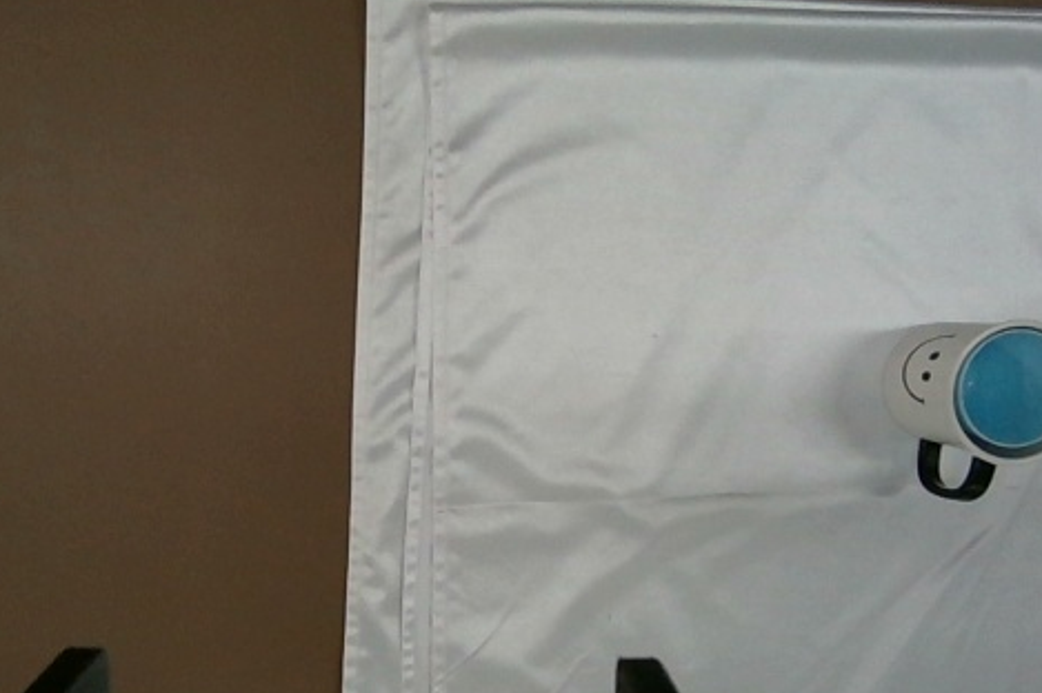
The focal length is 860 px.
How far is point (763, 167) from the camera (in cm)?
62.0
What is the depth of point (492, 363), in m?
0.626
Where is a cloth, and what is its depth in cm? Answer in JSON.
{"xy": [660, 218], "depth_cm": 62.1}
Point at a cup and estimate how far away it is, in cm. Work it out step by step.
Position in the image: (992, 394)
Opposite edges: (955, 323), (1017, 459)
Size in pixels = √((1017 - 955)² + (459 - 323)²) = 149 px
True size ≈ 9.6 cm
Depth = focal length × true size / size in pixels = 860 × 9.6 / 149 = 55.4 cm
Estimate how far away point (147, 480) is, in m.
0.627
